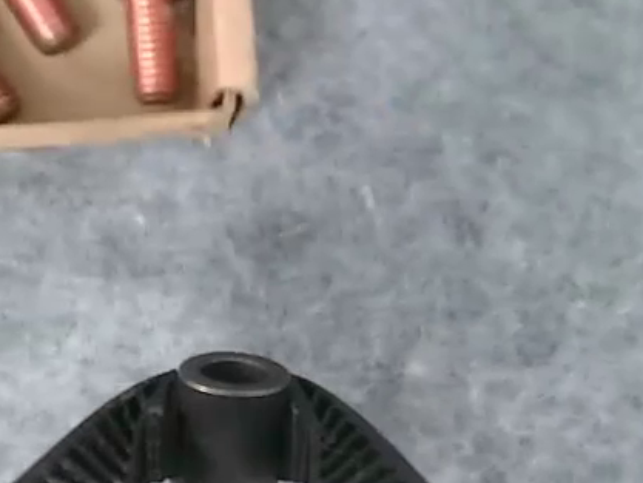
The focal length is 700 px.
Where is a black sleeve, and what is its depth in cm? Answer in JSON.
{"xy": [227, 476], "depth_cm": 11.5}
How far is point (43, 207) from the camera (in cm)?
14.5
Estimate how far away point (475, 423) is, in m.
0.152
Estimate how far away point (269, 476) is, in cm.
11.8
